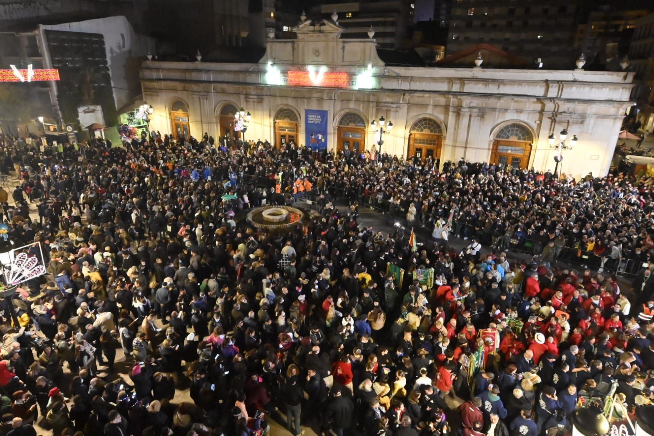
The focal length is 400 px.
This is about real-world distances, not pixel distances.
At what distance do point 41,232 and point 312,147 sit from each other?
65.2 feet

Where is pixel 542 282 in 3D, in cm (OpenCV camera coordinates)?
(582, 174, 1066)

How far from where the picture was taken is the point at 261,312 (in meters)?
8.81

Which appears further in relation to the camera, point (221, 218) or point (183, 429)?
point (221, 218)

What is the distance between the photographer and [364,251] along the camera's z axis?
39.0 feet

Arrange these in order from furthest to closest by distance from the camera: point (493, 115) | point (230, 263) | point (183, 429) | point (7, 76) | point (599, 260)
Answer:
point (7, 76) > point (493, 115) > point (599, 260) > point (230, 263) > point (183, 429)

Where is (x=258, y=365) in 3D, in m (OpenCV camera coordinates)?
(-1.33, 2.85, 7.63)

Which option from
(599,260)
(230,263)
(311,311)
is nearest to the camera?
(311,311)

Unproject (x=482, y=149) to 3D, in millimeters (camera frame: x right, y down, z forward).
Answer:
(9616, -4275, 24516)

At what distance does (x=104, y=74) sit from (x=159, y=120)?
5.46m

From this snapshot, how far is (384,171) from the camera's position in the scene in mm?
22000

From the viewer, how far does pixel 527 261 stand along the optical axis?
14172 millimetres

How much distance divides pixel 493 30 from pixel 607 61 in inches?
1510

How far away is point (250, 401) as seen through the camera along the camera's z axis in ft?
22.6

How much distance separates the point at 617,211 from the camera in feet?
52.1

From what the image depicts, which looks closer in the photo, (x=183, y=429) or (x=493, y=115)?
(x=183, y=429)

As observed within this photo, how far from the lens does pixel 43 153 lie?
2392 centimetres

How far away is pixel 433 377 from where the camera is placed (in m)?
7.33

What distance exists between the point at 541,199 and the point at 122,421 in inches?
675

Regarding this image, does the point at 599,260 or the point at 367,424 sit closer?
the point at 367,424

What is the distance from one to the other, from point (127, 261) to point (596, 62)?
29318 mm

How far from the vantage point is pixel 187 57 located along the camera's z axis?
115 ft

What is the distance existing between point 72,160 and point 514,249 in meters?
24.0
